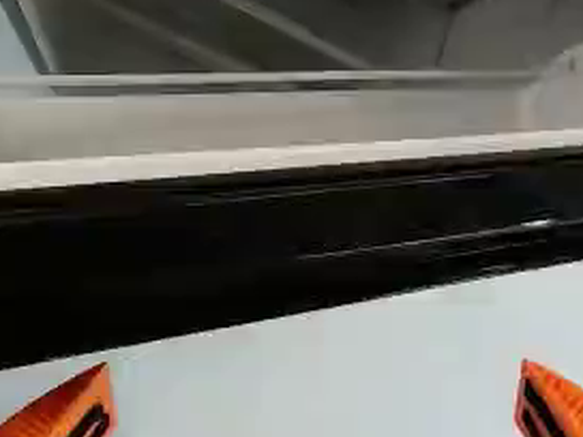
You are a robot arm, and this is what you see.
Guess how far pixel <127, 405> is from the lens. In centimetres, please. Return JSON. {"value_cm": 86.8}
Looking at this photo, is pixel <256, 367> farther from the camera than pixel <425, 3>? Return JSON. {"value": true}
Figure out whether pixel <183, 393> or pixel <554, 412> is nearer the camera. Return JSON. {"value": "pixel <554, 412>"}
What's the camera depth reading for pixel <436, 367> (centimetres)? Return JSON. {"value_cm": 107.5}
What's the depth of pixel <543, 384> in this frame (centimetres)? Return JSON. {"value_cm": 15.6}
